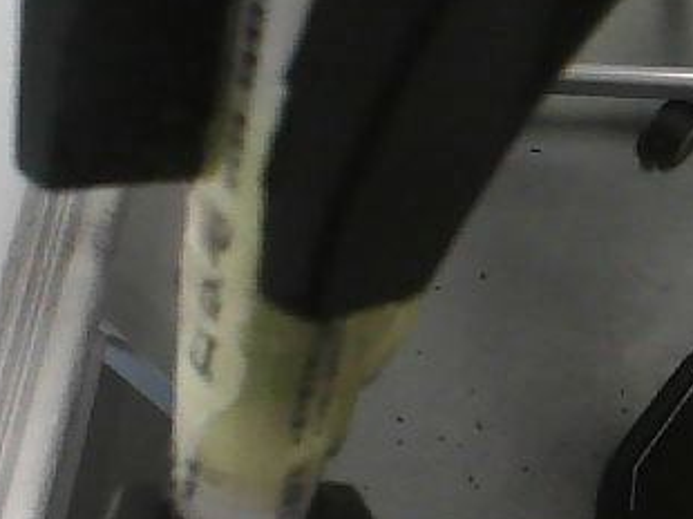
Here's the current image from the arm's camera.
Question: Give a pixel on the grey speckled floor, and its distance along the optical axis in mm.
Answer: (530, 341), 1015mm

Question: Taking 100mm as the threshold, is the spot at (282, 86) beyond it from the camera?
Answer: nope

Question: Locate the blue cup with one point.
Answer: I don't see a blue cup.

